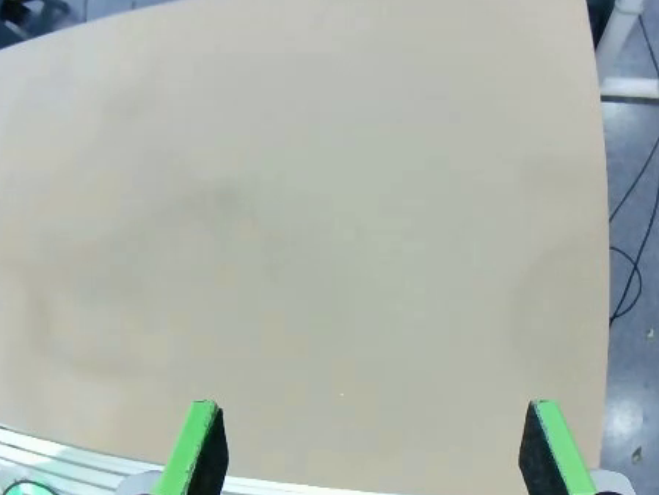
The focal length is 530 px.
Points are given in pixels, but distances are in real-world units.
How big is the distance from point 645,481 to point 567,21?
1.26 metres

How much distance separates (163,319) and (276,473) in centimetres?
21.9

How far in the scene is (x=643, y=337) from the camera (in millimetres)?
1243

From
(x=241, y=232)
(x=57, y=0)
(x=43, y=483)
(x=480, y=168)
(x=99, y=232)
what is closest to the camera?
(x=480, y=168)

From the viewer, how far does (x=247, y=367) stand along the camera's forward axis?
56.6 centimetres

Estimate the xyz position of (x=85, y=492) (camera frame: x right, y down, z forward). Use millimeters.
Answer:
(-410, 398, 753)

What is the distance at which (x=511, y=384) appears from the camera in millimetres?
498

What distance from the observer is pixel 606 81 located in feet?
4.38

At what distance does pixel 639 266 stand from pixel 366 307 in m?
1.08

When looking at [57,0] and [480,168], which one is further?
[57,0]

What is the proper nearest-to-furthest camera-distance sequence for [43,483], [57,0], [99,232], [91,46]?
[99,232] → [91,46] → [43,483] → [57,0]

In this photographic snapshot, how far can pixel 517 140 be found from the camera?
530 mm

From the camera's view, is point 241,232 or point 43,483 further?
point 43,483

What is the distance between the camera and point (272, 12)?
623 mm

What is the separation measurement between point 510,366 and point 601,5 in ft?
3.34

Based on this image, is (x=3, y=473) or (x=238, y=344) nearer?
(x=238, y=344)

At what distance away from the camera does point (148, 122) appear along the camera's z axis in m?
0.64

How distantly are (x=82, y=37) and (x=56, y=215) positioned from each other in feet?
0.89

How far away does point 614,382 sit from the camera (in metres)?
1.25

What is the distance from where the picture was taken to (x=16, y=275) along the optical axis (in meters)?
0.67

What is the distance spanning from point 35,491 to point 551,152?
0.96 meters

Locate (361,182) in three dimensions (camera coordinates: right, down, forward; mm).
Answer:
(34, -69, 563)

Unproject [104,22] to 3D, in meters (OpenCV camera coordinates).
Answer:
(-0.334, -0.334, 0.693)
